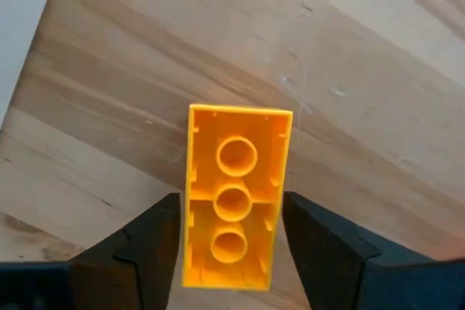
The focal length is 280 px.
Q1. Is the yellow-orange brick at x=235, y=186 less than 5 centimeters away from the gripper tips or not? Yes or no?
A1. Yes.

